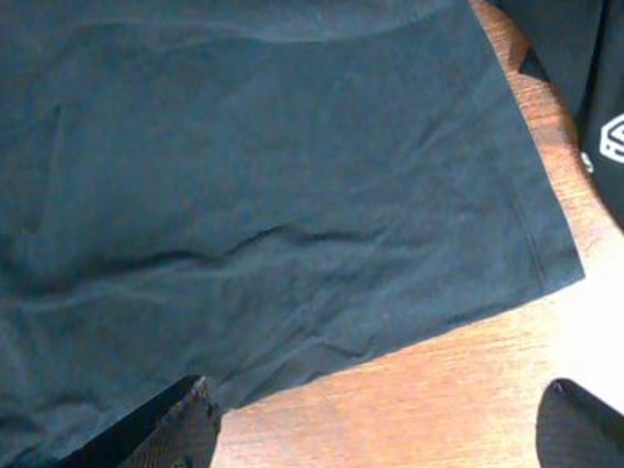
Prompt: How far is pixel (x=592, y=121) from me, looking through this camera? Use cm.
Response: 24.2

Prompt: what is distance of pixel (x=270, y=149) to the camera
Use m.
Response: 0.321

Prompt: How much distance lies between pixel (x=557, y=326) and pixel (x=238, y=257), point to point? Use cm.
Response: 19.9

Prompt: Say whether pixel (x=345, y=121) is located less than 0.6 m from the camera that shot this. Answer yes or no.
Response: Yes

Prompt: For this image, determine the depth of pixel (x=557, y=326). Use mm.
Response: 286

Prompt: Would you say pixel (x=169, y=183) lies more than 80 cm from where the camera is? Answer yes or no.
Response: No

